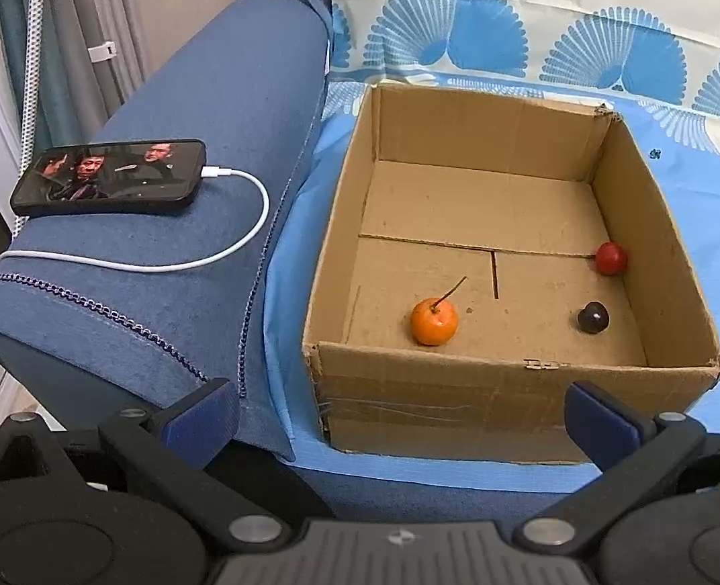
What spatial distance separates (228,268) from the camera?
1.257ft

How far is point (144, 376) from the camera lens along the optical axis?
0.948ft

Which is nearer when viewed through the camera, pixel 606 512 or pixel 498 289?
pixel 606 512

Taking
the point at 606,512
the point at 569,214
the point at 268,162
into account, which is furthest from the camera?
the point at 569,214

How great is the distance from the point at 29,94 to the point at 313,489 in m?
0.704

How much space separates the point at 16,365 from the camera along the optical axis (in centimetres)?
29.5

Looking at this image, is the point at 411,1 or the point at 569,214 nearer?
the point at 569,214

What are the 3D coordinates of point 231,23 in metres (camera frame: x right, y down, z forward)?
(-0.187, -0.369, 0.607)

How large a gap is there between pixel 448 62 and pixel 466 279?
458mm

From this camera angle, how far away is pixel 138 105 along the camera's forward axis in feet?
1.484

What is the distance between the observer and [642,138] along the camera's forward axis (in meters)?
0.646

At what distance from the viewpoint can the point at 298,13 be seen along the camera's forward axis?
2.169 feet

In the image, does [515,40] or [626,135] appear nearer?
[626,135]

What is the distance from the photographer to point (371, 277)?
1.539 feet

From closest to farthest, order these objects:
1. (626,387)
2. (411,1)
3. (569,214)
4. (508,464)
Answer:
(626,387), (508,464), (569,214), (411,1)

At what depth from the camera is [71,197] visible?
13.03 inches

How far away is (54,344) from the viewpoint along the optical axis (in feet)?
0.886

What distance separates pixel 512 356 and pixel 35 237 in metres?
0.395

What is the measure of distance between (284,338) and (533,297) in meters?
0.234

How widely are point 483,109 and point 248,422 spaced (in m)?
0.404

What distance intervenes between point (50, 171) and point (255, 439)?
0.274m

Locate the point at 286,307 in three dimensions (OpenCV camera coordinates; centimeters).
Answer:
(-7.0, 1.5, 46.9)

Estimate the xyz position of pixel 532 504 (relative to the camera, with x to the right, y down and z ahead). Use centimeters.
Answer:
(13.4, 17.2, 35.7)
